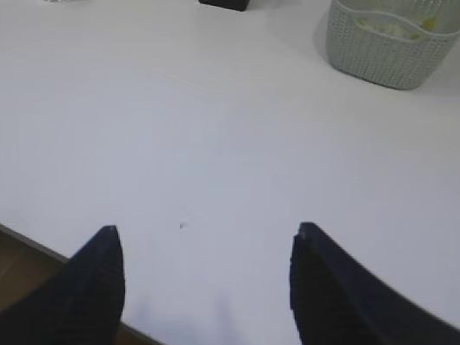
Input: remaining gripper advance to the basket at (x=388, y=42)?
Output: 38.2 centimetres
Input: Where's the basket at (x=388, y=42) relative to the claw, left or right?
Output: right
